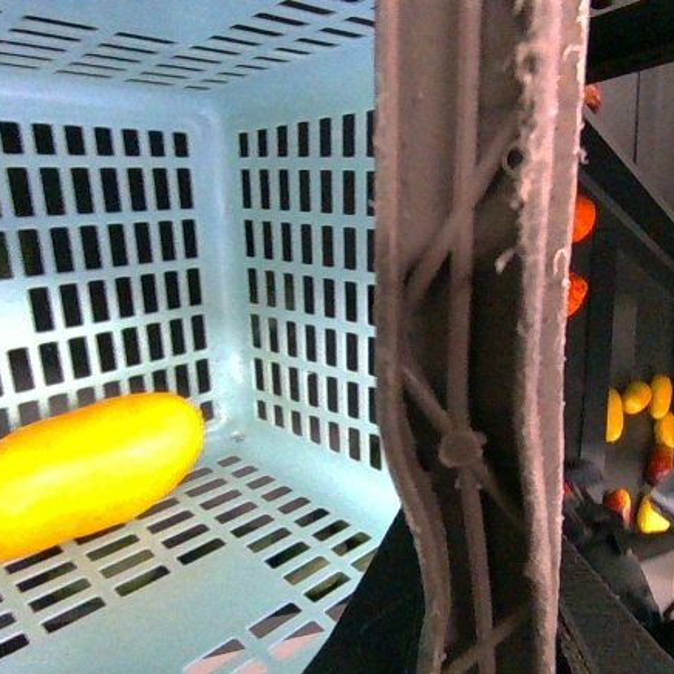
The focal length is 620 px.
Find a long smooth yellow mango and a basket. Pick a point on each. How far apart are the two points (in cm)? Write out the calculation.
Long smooth yellow mango: pixel (74, 472), depth ≈ 27.0 cm
Basket: pixel (147, 178), depth ≈ 31.5 cm
Difference across the image ≈ 14.5 cm
Depth difference = 31.5 − 27.0 = 4.5 cm
Distance = √(difference across the image² + depth difference²) = √(14.5² + 4.5²) = 15.2 cm
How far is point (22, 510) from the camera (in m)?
0.258
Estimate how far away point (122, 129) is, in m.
0.301
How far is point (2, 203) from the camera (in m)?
0.268
